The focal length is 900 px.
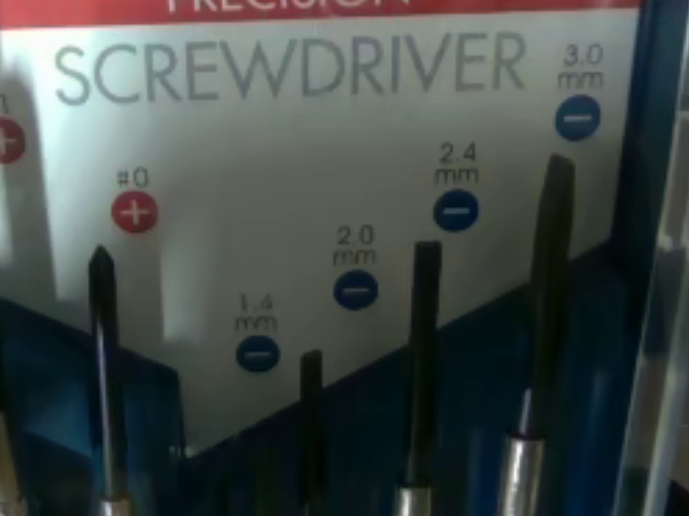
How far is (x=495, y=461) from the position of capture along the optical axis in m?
0.077

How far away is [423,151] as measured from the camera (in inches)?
2.73

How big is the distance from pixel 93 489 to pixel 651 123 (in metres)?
0.054

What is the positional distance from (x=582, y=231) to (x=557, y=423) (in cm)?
1.6

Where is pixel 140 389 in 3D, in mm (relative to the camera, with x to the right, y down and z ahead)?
(-17, 11, 74)

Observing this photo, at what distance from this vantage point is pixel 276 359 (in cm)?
7.4

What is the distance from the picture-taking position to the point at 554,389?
7.5 cm

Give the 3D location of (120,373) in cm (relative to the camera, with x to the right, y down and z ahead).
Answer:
(-1.8, 0.9, 7.3)

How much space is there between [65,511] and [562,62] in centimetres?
5.5

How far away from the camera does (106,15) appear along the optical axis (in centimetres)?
6.3

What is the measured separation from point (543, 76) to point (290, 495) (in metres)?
0.040

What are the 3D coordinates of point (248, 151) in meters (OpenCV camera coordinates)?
(-0.007, -0.008, 0.068)

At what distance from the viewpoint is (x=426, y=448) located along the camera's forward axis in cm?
7.6

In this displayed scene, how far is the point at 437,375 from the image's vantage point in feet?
0.244

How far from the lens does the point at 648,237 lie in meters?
0.072

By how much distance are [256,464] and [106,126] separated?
31 millimetres

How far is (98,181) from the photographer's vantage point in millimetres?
68
